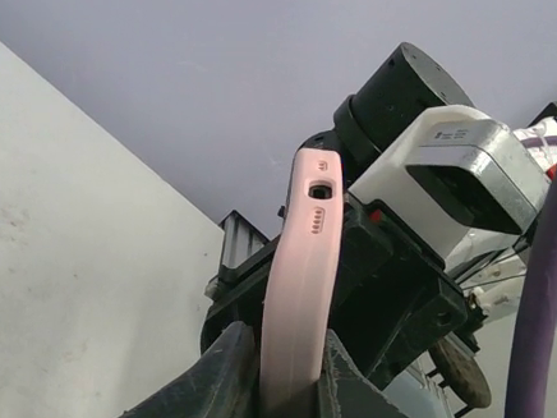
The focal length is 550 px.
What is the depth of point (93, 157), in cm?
63.4
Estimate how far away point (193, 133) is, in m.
0.759
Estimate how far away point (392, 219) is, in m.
0.231
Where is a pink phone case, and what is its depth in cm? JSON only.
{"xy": [305, 253], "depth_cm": 10.4}
